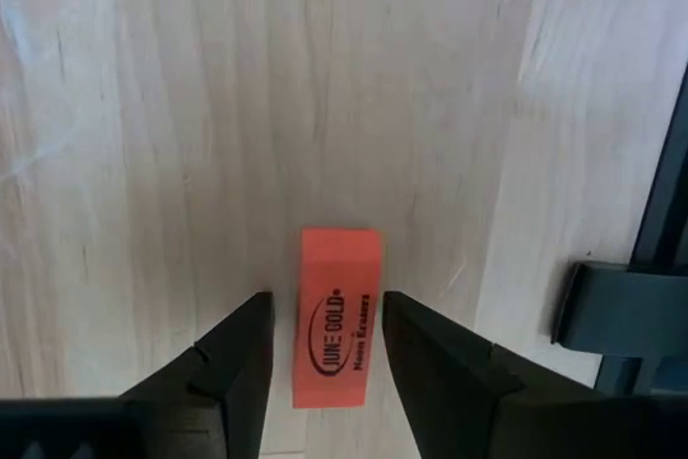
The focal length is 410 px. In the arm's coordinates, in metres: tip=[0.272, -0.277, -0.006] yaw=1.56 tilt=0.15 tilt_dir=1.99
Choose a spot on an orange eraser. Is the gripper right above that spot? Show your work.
Orange eraser: pixel (336, 316)
Spot straight below the gripper: (324, 305)
Offset right in the image ≈ 0.003 m
Offset up in the image ≈ -0.003 m
Image right, in the arm's axes = (cos(yaw), sin(yaw)) = (cos(1.56), sin(1.56)) = (0.011, 1.000)
Image up, in the arm's axes = (-sin(yaw), cos(yaw)) = (-1.000, 0.011)
Move = offset right × image right + offset up × image up = 0.003 × (0.011, 1.000) + (-0.003) × (-1.000, 0.011) = (0.003, 0.003) m
New position = tip + move = (0.272, -0.277) + (0.003, 0.003) = (0.275, -0.274) m
Length of the move = √(0.003² + 0.003²) = 0.004 m
Lined up (within 0.02 m)? 0.004 < 0.02, so yes
